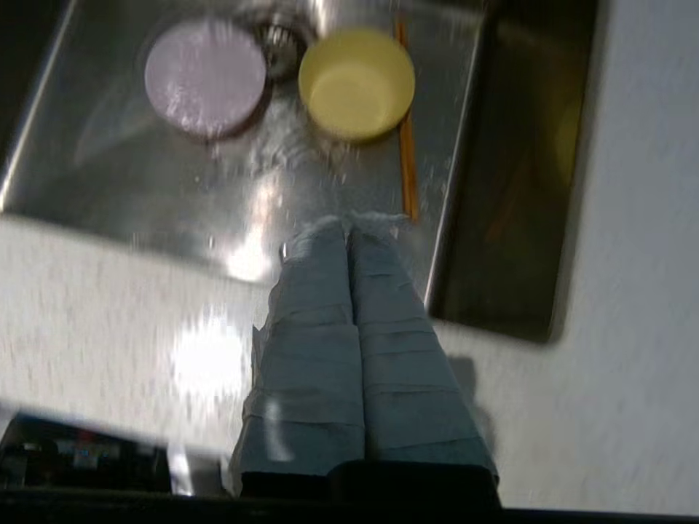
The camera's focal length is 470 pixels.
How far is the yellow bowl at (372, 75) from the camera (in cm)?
49.5
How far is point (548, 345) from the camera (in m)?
0.263
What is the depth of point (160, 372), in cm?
24.5
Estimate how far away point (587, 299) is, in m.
0.269
